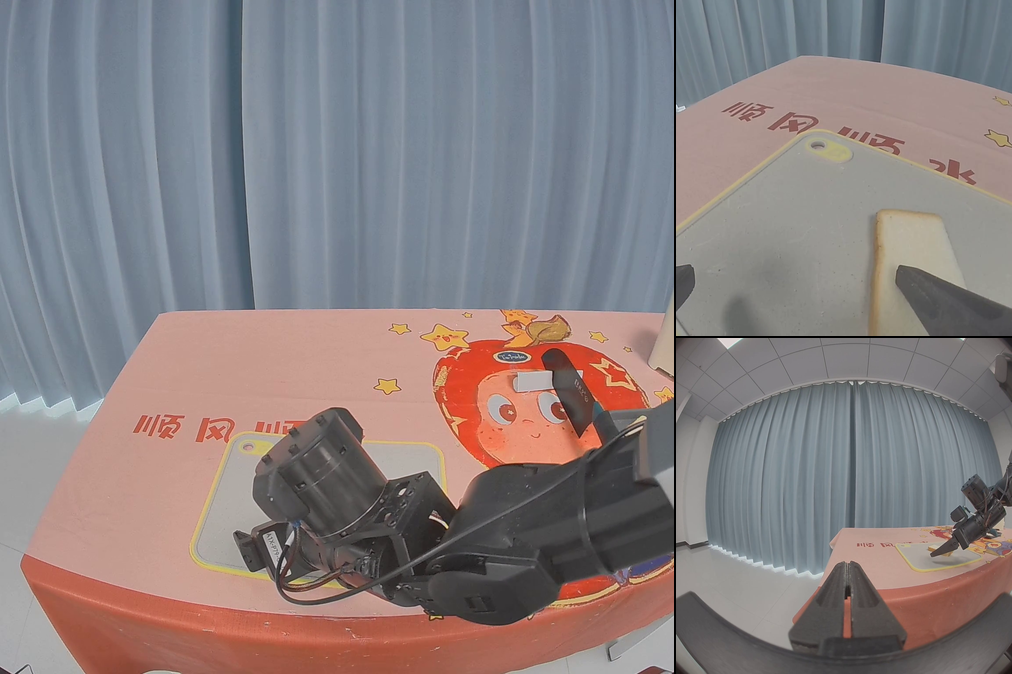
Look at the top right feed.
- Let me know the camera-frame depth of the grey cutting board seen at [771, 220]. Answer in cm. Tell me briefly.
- Roughly 13.2 cm from the viewpoint.
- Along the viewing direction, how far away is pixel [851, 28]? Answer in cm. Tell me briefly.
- Depth: 85.0 cm.
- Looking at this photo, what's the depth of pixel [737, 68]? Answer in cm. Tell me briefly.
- Maybe 128.5 cm.
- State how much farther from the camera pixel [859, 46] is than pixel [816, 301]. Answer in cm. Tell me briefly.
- I'd say 77.8 cm.
